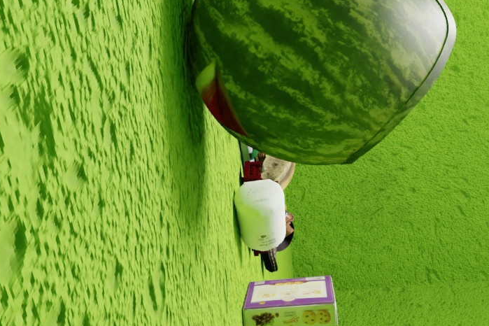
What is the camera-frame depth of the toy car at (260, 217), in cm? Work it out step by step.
Edges: (254, 160), (267, 263)
Real size across the view ≈ 18.4 cm
Size in pixels = √((267 - 254)² + (263 - 160)²) = 104 px
Focal length ≈ 640 px
Depth = focal length · real size / size in pixels = 640 · 18.4 / 104 = 113.2 cm
